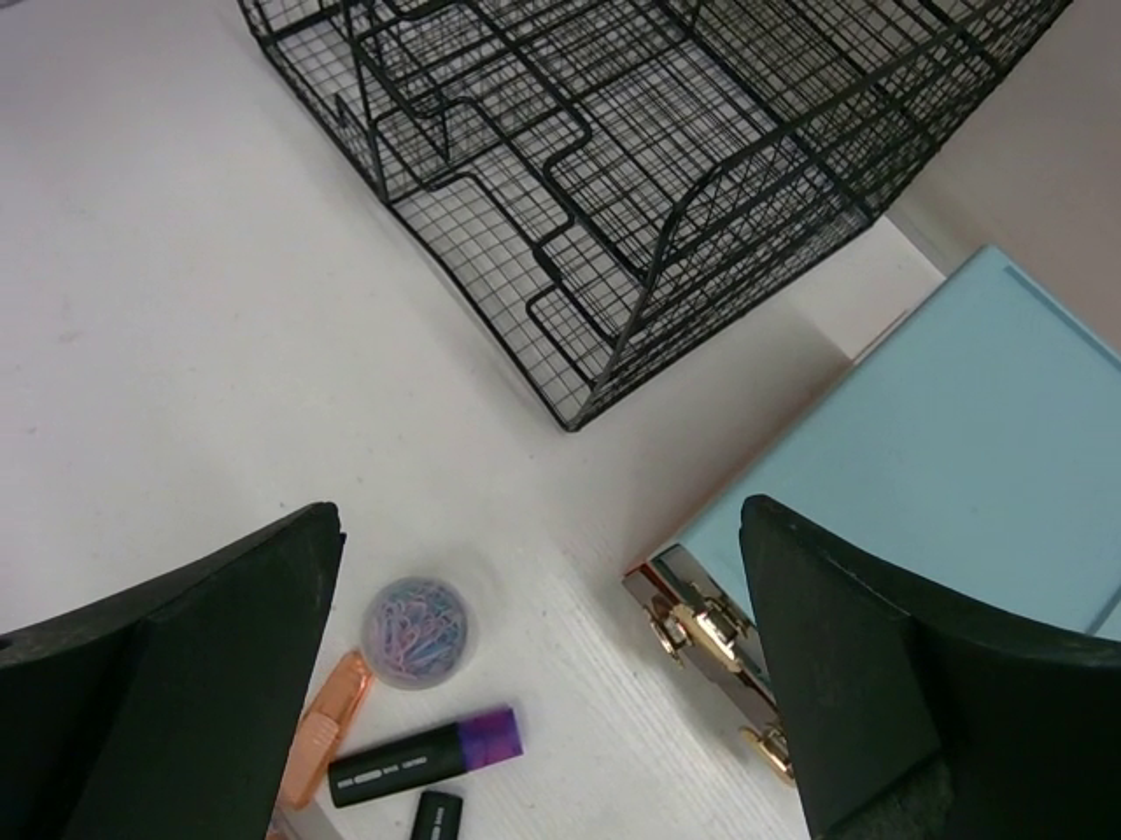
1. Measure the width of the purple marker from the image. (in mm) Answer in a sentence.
From the image, the width of the purple marker is estimated at 25 mm.
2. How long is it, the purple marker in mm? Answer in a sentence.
End to end, the purple marker spans about 104 mm.
